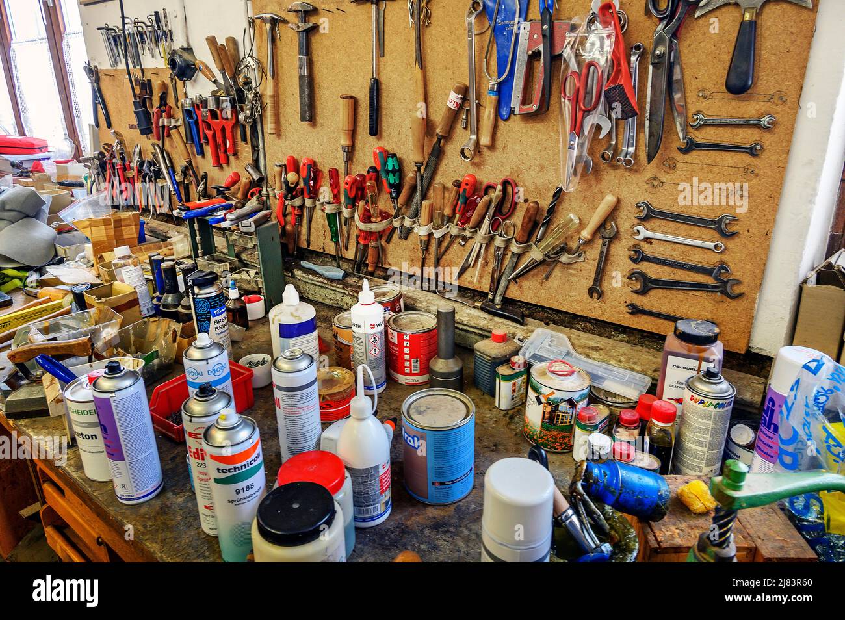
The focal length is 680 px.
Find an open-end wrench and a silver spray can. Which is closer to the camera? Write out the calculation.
Open-end wrench: at (681, 284), depth ~ 113.2 cm
Silver spray can: at (194, 437), depth ~ 87.1 cm
Compare the depths: 87.1 < 113.2
Closer to the camera: silver spray can
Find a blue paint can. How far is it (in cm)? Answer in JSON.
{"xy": [439, 445], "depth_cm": 89.3}
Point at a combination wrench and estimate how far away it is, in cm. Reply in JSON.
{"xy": [631, 121], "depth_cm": 108.5}
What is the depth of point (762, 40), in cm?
97.3
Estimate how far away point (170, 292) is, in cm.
147.1
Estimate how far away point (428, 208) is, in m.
1.36
